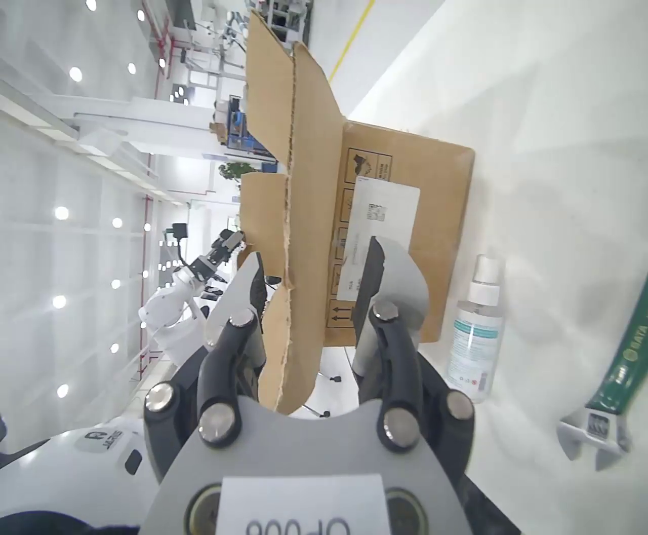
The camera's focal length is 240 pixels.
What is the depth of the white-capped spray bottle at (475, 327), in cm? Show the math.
Real span ≈ 4.3 cm
Edge pixels: (454, 324), (502, 332)
Span in pixels = √((502 − 454)² + (332 − 324)²) = 49 px
Depth = focal length × real span / span in pixels = 240 × 4.3 / 49 = 21.1 cm
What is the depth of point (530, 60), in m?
0.194
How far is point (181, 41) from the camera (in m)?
5.474
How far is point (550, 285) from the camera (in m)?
0.182
